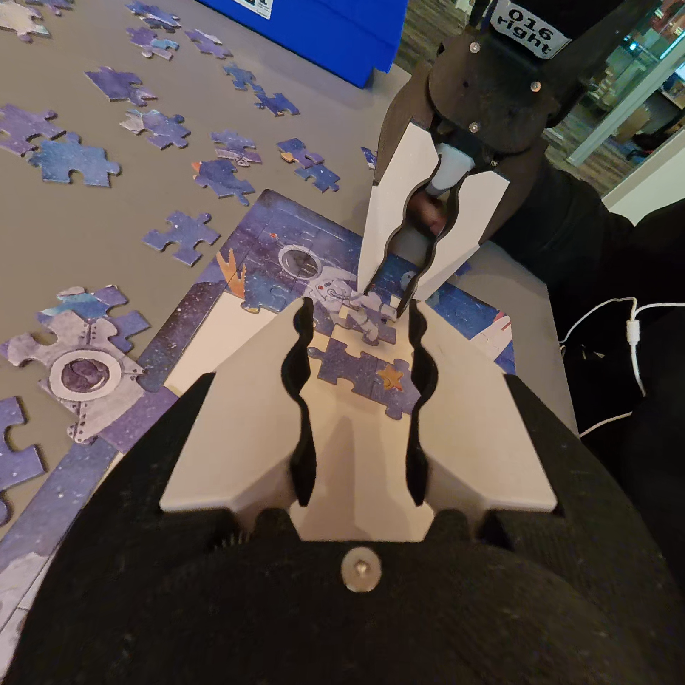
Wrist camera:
1. Please determine how far apart the table @ column 69, row 228 and the point at column 610, row 288 are.
A: 40 cm
B: 20 cm
A
2. Which one's nearer, the table @ column 69, row 228 or the point at column 610, row 288?
A: the point at column 610, row 288
B: the table @ column 69, row 228
B
3. What's the distance to the point at column 263, row 283 from the camera position?
A: 20 cm
B: 30 cm
C: 13 cm
A
4. What's the z-distance of the point at column 268, row 284 from the camera?
A: 6 cm
B: 11 cm
C: 20 cm
C
